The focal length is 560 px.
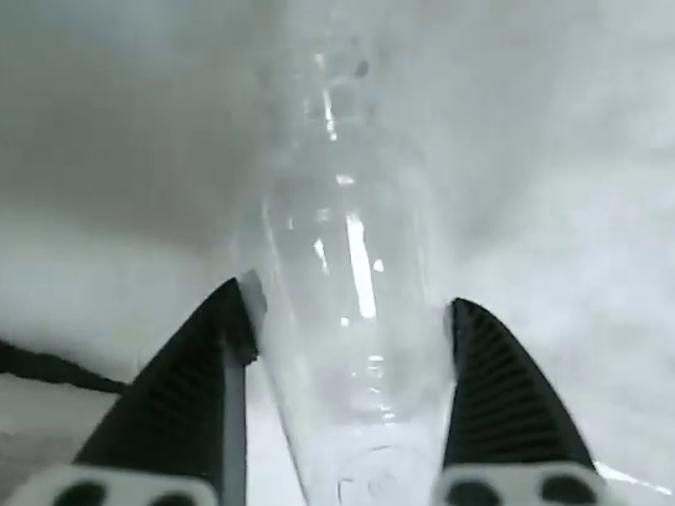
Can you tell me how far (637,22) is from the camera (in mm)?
111

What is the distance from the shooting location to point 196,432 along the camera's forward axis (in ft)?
0.299

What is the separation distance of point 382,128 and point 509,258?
44 mm

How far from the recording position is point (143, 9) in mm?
114

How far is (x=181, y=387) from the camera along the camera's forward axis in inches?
3.96

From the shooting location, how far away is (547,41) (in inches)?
4.46

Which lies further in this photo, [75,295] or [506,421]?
[75,295]

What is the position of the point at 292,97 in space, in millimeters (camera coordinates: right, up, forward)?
(-10, 35, 126)

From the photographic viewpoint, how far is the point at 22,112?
0.411ft

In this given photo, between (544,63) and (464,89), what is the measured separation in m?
0.017

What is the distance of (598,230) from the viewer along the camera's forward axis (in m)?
0.128

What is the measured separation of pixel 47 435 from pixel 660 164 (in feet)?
0.549

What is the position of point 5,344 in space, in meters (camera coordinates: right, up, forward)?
(-0.094, -0.026, 0.163)

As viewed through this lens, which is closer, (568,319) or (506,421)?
(506,421)

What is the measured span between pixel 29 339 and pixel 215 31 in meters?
0.104

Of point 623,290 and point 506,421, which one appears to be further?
point 623,290

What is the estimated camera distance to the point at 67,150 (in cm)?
13.2

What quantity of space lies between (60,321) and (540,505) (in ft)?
0.445

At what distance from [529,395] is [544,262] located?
0.147 feet

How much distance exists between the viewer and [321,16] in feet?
0.378

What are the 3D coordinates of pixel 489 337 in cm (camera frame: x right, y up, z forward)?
(3.1, -1.7, 11.3)
